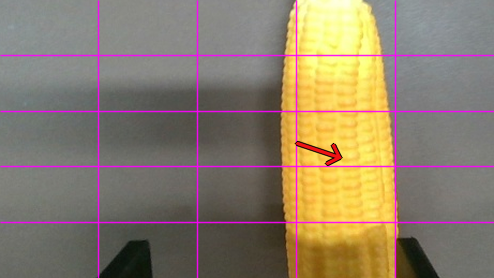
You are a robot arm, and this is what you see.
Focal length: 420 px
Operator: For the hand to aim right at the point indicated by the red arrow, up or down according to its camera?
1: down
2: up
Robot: 2
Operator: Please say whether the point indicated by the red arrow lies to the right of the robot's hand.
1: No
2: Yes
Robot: 2
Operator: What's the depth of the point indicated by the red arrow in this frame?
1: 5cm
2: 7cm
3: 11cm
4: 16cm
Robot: 4
